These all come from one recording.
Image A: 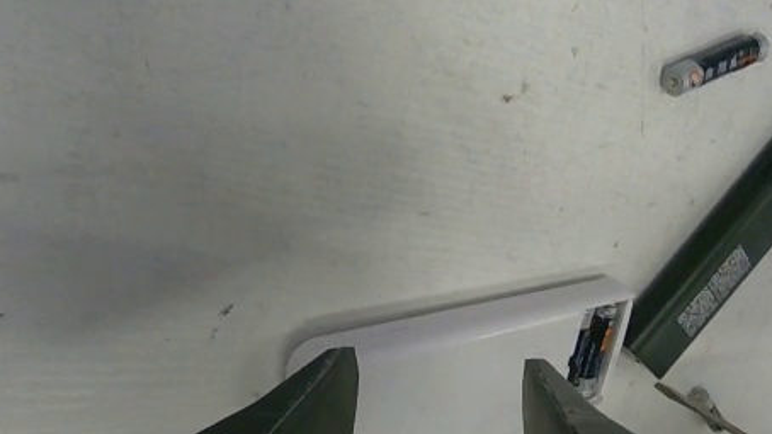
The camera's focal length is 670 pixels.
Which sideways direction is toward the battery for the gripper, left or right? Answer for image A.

right

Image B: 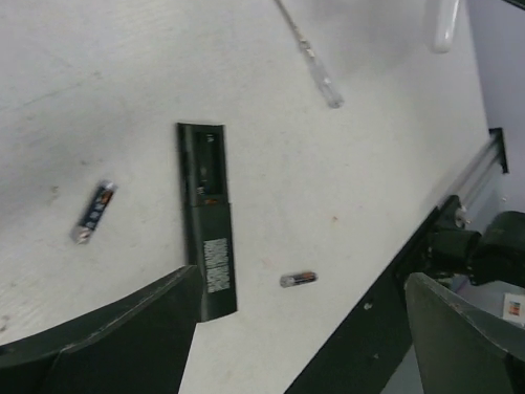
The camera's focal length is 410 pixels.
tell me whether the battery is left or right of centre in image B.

left

